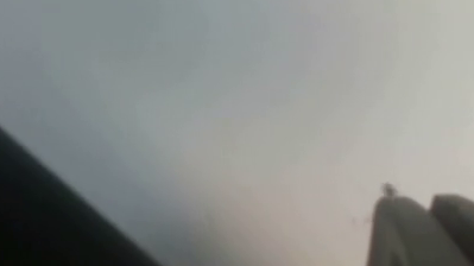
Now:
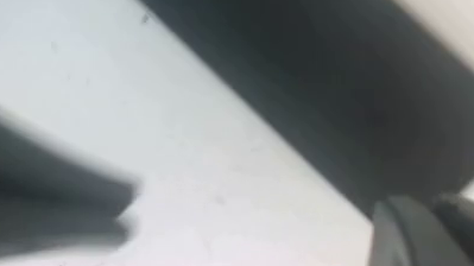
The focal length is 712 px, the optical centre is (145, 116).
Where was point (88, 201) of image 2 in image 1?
out of view
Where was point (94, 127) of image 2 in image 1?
out of view
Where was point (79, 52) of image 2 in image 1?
out of view
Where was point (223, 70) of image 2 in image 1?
out of view
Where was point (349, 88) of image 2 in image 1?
out of view
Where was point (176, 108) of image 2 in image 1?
out of view
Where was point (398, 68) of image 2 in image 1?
out of view
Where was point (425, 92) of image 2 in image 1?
out of view
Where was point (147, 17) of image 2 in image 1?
out of view
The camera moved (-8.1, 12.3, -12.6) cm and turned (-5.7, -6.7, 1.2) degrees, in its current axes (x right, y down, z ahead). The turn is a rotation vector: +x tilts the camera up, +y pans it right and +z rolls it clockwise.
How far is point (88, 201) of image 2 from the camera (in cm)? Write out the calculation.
In image 1: out of view, so can't triangulate
Depth: about 18.7 cm
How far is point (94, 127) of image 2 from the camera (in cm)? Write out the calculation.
In image 1: out of view, so can't triangulate
Depth: about 35.0 cm
